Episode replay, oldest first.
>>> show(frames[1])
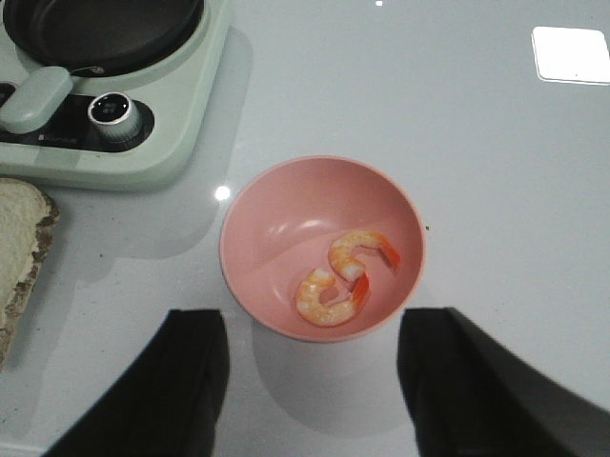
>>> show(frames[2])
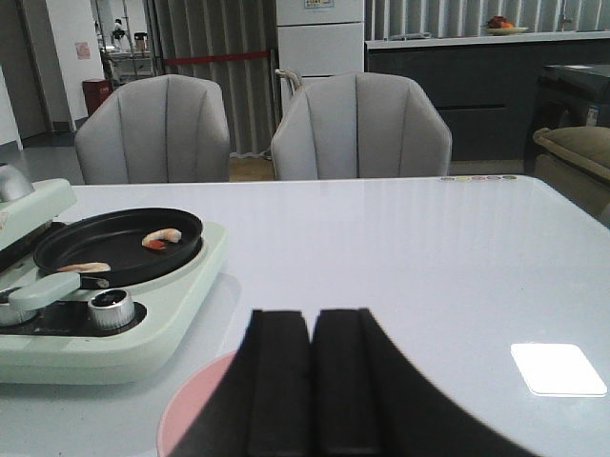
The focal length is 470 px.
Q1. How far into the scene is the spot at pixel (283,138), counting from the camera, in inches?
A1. 50.2

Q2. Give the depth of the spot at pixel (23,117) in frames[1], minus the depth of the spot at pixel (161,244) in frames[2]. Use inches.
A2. -8.6

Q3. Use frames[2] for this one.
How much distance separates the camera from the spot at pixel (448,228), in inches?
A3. 27.0

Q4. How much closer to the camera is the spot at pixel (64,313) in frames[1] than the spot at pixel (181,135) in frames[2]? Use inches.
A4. 45.2

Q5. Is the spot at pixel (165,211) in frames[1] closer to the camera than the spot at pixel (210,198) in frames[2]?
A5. Yes

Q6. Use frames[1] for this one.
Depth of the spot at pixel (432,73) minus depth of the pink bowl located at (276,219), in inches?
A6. 4.2

